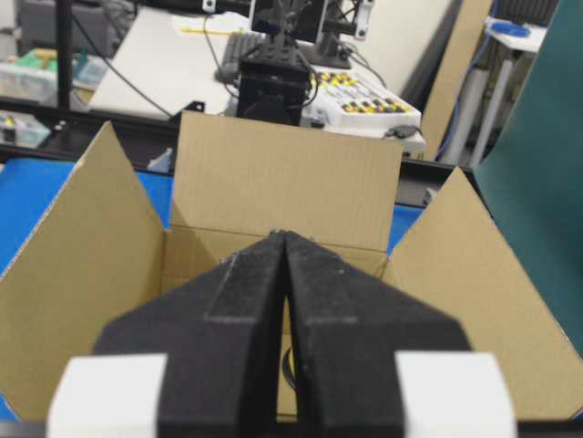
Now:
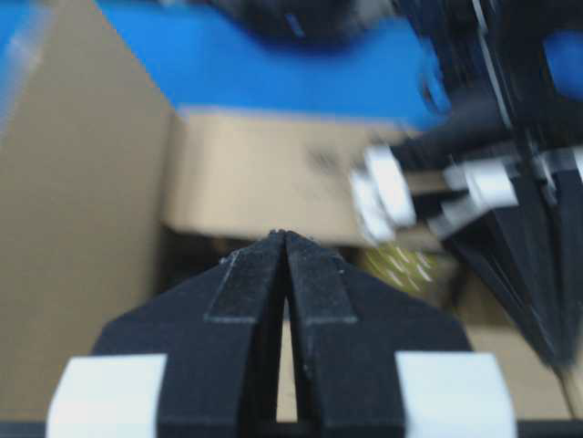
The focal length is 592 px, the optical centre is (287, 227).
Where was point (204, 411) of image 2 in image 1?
on the gripper
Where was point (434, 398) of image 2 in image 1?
on the gripper
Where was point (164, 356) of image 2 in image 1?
on the gripper
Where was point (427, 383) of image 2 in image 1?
on the gripper
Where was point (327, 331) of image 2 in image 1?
on the gripper
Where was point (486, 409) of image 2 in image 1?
on the gripper
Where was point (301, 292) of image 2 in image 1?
on the gripper
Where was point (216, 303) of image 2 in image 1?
on the gripper
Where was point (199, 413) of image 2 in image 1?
on the gripper
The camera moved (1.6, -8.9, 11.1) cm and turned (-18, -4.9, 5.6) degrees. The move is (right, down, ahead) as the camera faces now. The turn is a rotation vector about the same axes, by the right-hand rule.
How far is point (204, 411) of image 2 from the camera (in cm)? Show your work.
In image 1: it moves with the camera, so can't triangulate
Estimated depth ≈ 7.5 cm
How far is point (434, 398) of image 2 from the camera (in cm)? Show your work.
In image 1: it moves with the camera, so can't triangulate
Estimated depth ≈ 7.9 cm
